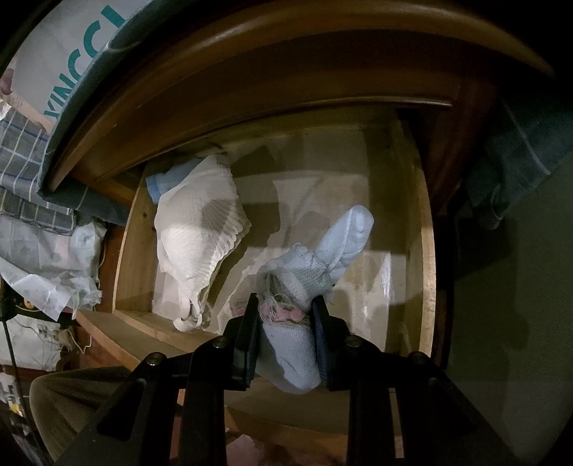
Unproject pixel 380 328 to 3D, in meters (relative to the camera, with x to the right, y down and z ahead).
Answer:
(0.089, 0.080, 0.184)

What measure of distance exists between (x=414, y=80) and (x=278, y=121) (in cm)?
21.5

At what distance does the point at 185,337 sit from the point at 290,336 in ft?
0.521

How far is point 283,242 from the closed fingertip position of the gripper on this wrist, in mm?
116

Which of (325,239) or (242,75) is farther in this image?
(325,239)

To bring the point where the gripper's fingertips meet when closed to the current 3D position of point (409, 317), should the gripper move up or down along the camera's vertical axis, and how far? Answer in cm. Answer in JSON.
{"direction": "down", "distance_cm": 2.5}

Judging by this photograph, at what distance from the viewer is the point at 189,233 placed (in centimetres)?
22.0

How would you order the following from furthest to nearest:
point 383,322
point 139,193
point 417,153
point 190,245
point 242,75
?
point 139,193 → point 190,245 → point 383,322 → point 417,153 → point 242,75

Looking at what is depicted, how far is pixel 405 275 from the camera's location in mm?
187

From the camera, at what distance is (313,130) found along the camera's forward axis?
0.871 ft

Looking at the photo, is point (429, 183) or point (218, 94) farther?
point (429, 183)

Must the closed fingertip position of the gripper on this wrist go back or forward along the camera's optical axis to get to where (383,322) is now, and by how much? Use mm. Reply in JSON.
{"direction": "forward", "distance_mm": 55}

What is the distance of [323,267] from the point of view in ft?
0.367

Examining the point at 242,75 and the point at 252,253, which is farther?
the point at 252,253

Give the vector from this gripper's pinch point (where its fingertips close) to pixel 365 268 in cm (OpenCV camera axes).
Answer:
(7.6, -1.2, 7.4)

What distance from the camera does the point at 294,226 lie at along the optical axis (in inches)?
9.41

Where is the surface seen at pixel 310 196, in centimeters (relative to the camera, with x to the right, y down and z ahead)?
(2.7, -5.2, 24.3)

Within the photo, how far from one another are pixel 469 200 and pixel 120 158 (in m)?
0.331

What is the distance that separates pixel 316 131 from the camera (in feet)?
0.868

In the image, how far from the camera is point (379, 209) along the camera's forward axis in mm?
213

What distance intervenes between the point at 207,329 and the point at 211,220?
0.431ft

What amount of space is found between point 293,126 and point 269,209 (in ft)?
0.397

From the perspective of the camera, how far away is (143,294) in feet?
0.890

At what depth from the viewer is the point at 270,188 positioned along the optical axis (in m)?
0.263

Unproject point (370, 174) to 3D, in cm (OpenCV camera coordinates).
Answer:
(9.5, -7.7, 22.6)

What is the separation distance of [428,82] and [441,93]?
0.012 m

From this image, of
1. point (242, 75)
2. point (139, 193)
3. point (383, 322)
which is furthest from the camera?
point (139, 193)
